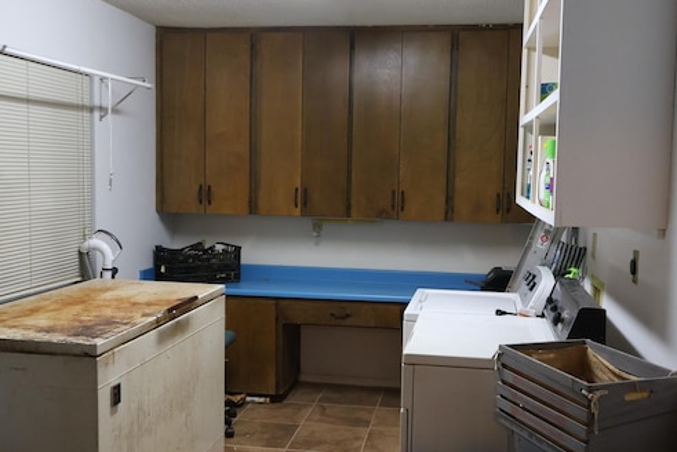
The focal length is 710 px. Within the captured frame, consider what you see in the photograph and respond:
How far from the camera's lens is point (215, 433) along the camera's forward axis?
3.57m

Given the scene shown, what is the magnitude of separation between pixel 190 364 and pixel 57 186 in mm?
1222

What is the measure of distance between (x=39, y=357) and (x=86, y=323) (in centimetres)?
28

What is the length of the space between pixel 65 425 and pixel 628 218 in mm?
1967

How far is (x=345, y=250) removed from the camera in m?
4.97

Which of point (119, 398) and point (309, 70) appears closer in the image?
point (119, 398)

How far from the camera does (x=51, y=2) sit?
355 centimetres

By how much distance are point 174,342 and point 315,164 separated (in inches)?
75.2

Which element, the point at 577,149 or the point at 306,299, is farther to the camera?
the point at 306,299

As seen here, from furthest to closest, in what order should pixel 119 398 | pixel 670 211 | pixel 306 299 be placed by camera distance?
pixel 306 299
pixel 119 398
pixel 670 211

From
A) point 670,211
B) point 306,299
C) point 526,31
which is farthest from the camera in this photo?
point 306,299

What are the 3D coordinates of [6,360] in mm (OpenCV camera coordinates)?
(-1163, 471, 2496)

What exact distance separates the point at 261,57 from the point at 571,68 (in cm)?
303

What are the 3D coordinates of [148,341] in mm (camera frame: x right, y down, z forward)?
(-752, 455, 2809)

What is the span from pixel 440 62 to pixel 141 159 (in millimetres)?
2006

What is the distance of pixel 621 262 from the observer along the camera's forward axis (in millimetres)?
2498

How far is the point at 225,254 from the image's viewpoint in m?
4.78

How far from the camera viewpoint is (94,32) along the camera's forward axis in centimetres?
395

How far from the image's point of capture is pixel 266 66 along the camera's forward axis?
4.65m

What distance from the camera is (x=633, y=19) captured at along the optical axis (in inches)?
75.6

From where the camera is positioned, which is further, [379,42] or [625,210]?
[379,42]

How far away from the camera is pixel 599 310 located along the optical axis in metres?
2.27

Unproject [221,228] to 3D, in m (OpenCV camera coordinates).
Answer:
(-0.84, 0.02, 5.12)
